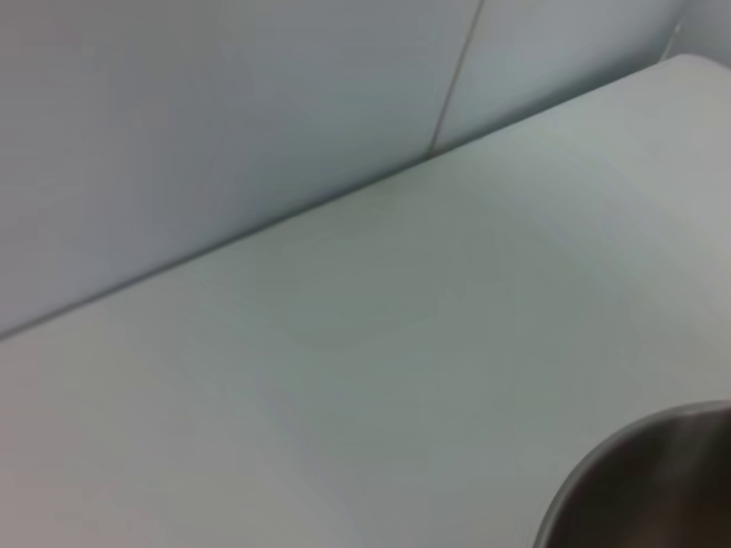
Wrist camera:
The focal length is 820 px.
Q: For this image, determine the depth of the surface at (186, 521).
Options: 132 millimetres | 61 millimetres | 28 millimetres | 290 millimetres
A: 290 millimetres
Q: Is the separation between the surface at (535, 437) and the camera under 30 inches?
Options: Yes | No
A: Yes
